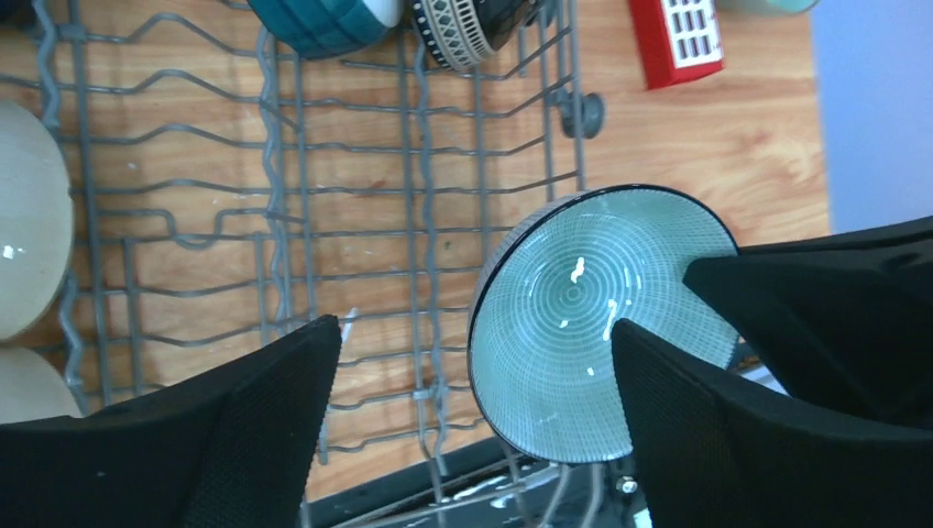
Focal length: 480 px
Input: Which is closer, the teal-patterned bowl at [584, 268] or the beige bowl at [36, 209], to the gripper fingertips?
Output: The teal-patterned bowl
